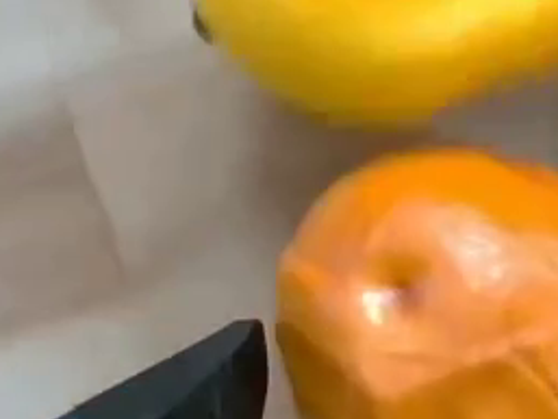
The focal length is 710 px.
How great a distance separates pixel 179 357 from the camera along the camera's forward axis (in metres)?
0.094

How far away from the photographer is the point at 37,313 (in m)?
0.141

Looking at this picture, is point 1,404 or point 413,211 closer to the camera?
point 413,211

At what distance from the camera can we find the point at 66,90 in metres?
0.139

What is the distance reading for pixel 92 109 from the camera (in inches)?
5.48

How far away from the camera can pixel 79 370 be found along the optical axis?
14.1 centimetres

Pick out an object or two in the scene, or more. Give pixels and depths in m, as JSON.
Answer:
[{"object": "orange fruit", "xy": [502, 389], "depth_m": 0.079}]

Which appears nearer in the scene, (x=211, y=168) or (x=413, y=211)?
(x=413, y=211)

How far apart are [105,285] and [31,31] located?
0.155 feet

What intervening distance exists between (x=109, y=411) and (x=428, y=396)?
0.035 m

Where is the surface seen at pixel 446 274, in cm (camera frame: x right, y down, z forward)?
(2.1, 0.8, 8.5)

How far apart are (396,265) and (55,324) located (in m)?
0.078

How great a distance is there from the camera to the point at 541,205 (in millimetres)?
90

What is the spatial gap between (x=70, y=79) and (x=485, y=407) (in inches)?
3.80

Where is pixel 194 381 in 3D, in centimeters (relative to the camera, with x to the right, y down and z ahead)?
(-0.9, 2.0, 8.7)

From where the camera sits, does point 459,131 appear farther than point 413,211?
Yes

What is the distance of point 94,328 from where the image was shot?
0.141m

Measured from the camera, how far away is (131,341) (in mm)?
141
